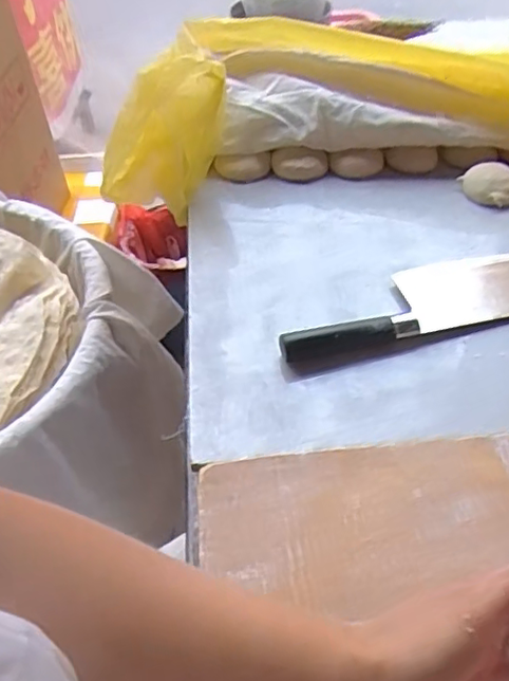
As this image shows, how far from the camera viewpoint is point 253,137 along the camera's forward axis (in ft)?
2.237

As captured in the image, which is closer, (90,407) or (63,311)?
(90,407)

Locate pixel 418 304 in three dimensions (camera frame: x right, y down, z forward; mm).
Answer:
(143, -32, 539)

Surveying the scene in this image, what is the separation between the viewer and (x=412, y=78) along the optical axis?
2.184ft

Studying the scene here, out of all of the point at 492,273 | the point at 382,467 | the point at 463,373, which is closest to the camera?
the point at 382,467

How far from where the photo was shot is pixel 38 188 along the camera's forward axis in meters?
1.091

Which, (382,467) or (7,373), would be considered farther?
(7,373)

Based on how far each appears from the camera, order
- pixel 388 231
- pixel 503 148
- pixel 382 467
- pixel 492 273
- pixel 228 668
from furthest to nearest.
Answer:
pixel 503 148 → pixel 388 231 → pixel 492 273 → pixel 382 467 → pixel 228 668

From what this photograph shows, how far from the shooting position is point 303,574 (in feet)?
1.284

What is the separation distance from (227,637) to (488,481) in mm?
230

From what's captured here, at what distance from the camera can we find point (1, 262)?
72.1 centimetres

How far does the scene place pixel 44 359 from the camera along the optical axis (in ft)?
2.082

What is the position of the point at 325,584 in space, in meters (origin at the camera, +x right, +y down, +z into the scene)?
(0.044, 0.150, 0.386)

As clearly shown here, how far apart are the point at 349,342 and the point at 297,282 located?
3.48 inches

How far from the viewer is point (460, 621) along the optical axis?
0.273 meters

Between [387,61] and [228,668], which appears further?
[387,61]

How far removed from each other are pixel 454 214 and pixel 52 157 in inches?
30.45

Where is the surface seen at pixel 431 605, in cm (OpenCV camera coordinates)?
(8.2, 12.2, 28.6)

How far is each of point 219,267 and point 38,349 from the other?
19.7cm

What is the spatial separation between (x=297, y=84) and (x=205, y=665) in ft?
1.922

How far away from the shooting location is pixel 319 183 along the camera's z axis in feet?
2.275

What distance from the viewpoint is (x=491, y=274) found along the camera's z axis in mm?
565

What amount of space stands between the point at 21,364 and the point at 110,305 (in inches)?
4.34
